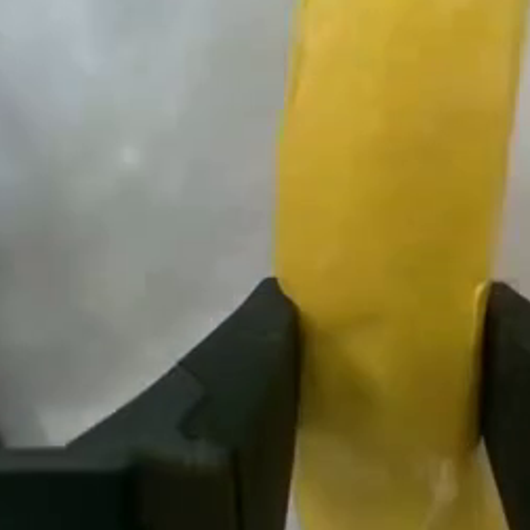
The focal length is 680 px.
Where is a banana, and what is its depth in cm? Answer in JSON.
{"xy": [415, 123], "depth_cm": 8.3}
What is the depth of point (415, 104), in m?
0.08
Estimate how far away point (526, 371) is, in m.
0.08
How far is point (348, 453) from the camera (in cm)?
9.4
